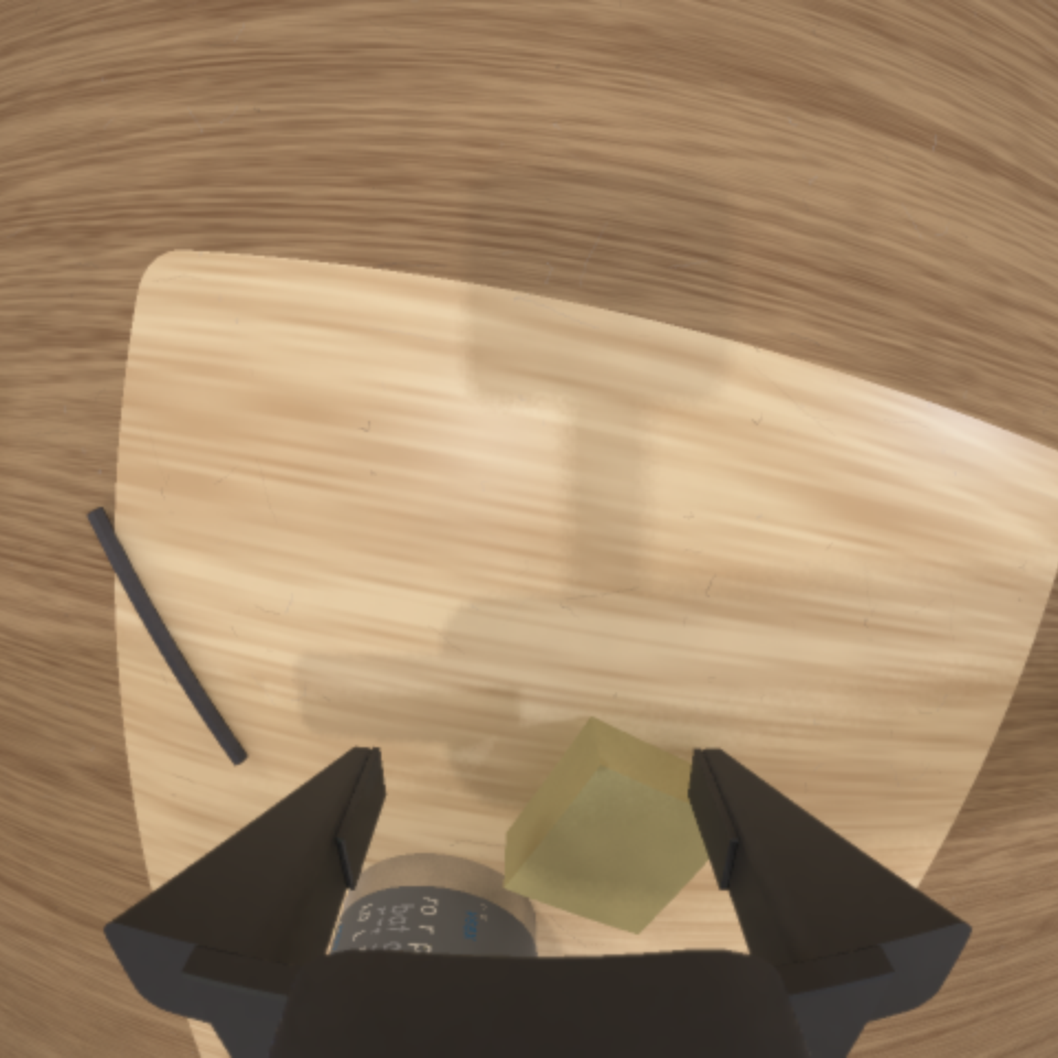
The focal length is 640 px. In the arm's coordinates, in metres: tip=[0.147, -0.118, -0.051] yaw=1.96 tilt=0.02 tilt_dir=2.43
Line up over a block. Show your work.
Block: pixel (607, 832)
Where the gripper would land: (534, 686)
Gap right in the image: about 0.018 m
Gap up in the image: about -0.031 m
Image right, in the arm's axes = (cos(yaw), sin(yaw)) = (cos(1.96), sin(1.96)) = (-0.379, 0.925)
Image up, in the arm's axes = (-sin(yaw), cos(yaw)) = (-0.925, -0.379)
Move = gap right * image right + gap up * image up = 0.018 * (-0.379, 0.925) + (-0.031) * (-0.925, -0.379) = (0.022, 0.028) m
New position = tip + move = (0.147, -0.118) + (0.022, 0.028) = (0.169, -0.090) m
Length of the move = sqrt(0.022^2 + 0.028^2) = 0.036 m
Lined up before moving (within 0.02 m)? 0.036 >= 0.02, so no
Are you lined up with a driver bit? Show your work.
Driver bit: pixel (164, 638)
Where the gripper would land: (534, 686)
Gap right in the image: about -0.104 m
Gap up in the image: about 0.012 m
Image right, in the arm's axes = (cos(yaw), sin(yaw)) = (cos(1.96), sin(1.96)) = (-0.379, 0.925)
Image up, in the arm's axes = (-sin(yaw), cos(yaw)) = (-0.925, -0.379)
Move = gap right * image right + gap up * image up = -0.104 * (-0.379, 0.925) + 0.012 * (-0.925, -0.379) = (0.028, -0.101) m
New position = tip + move = (0.147, -0.118) + (0.028, -0.101) = (0.175, -0.219) m
Length of the move = sqrt(0.028^2 + (-0.101)^2) = 0.105 m
Lined up (within 0.02 m)? 0.105 >= 0.02, so no
